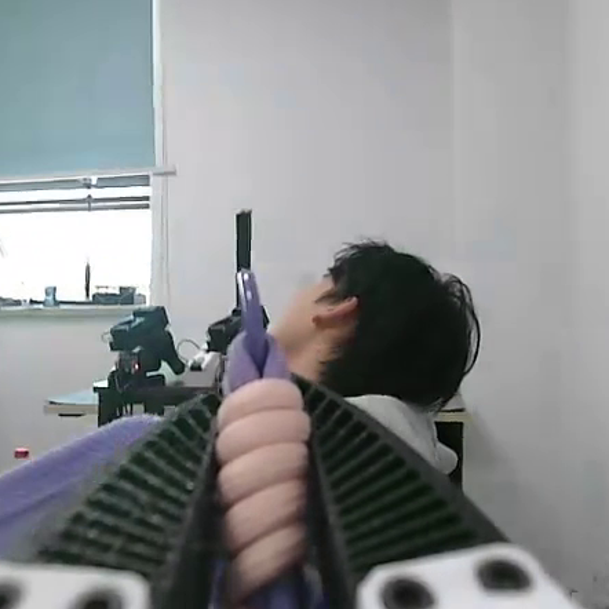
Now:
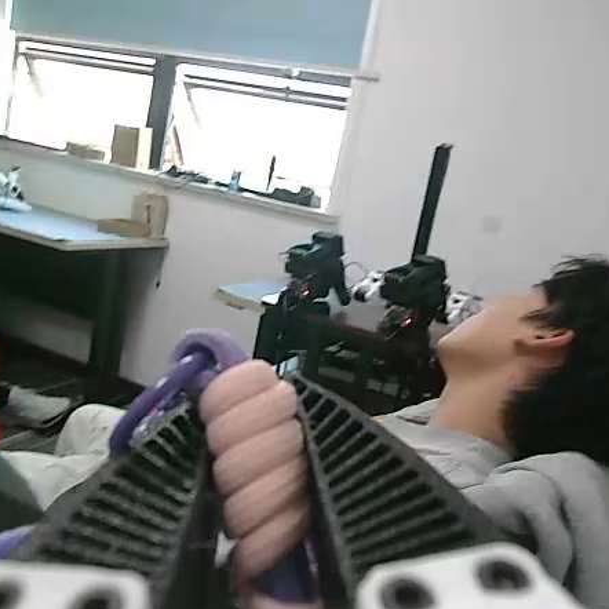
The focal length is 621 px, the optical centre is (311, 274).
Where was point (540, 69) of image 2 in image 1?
[314, 142]
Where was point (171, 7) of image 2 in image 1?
out of view
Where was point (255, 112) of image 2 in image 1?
[59, 225]
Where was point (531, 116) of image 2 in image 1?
[316, 181]
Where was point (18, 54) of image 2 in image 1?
out of view
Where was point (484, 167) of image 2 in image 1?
[288, 233]
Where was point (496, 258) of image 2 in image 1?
hidden
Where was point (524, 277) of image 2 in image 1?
hidden
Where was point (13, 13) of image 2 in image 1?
out of view
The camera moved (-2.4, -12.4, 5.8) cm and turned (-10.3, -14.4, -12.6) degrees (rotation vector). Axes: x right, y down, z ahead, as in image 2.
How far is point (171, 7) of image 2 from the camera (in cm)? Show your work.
In image 1: out of view, so can't triangulate
Depth by eye: about 220.5 cm
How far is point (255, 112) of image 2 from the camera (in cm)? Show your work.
In image 1: (59, 225)
Lens distortion: small
Corrected for the turn = (59, 225) rotated by (10.3, 14.4, 12.6) degrees = (249, 81)
Parallax in y = 81 - 112 = -31 px
Pixels from centre = 81 - 274 = -193 px
Depth = (focal length * move down - pixels from centre * move ahead) / parallax = (621 * (-12.4) - (-193) * 5.8) / (-31) = (-7700.4 - (-1119.4)) / (-31) = -6581 / (-31) = 212.3 cm
